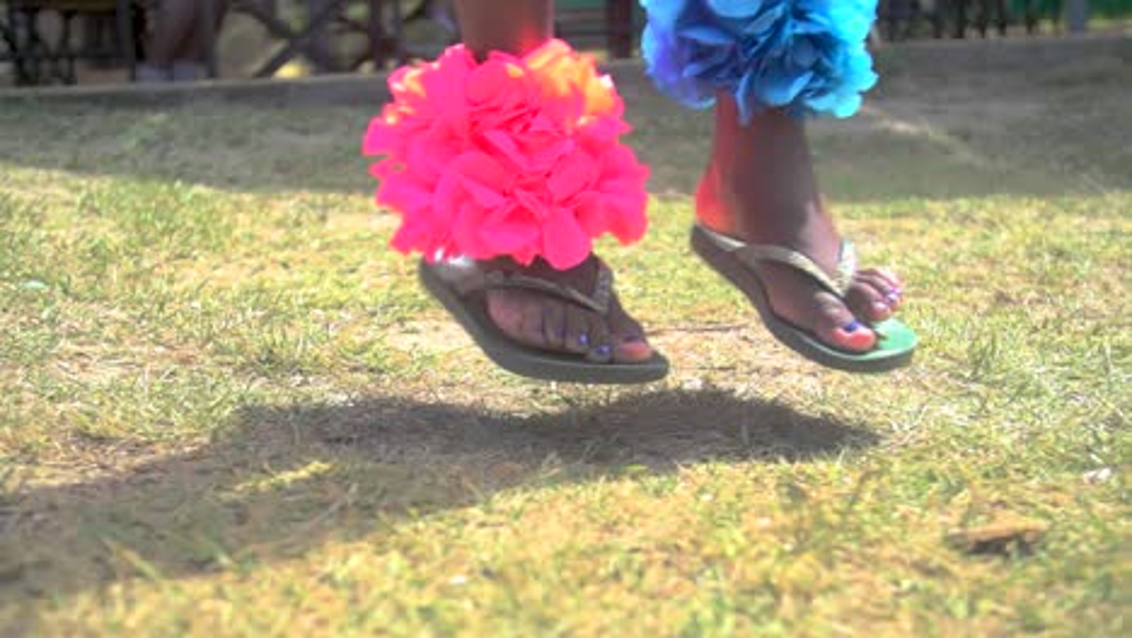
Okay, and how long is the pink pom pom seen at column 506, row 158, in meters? 0.24 m.
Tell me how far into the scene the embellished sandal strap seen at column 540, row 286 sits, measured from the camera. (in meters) 1.89 m.
